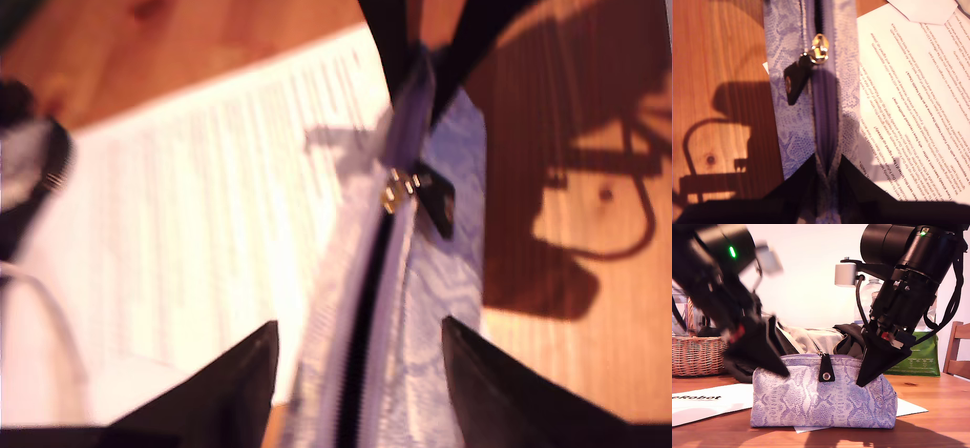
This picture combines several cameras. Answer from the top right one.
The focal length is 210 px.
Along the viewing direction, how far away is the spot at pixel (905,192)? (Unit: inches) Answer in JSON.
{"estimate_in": 7.4}
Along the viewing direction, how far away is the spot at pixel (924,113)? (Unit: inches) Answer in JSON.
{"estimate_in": 7.9}
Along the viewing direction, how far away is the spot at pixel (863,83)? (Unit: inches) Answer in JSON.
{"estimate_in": 7.6}
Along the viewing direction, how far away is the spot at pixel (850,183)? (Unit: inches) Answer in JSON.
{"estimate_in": 3.5}
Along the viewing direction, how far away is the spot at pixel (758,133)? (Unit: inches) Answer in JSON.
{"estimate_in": 6.9}
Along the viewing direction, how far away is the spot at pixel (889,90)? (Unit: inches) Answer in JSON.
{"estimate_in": 7.8}
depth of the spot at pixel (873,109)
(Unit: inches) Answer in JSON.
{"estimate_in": 7.6}
